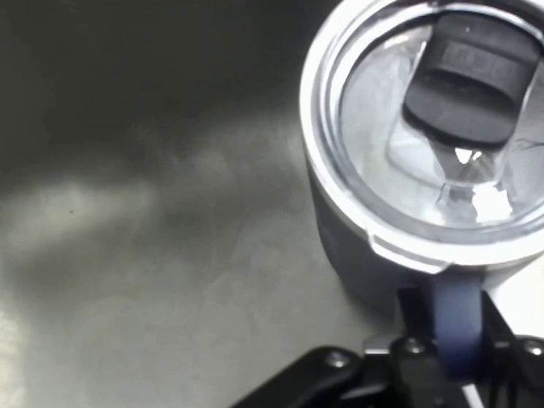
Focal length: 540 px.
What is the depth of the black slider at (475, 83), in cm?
14.7
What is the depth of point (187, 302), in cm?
26.5
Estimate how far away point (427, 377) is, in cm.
11.1
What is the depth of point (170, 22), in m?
0.244
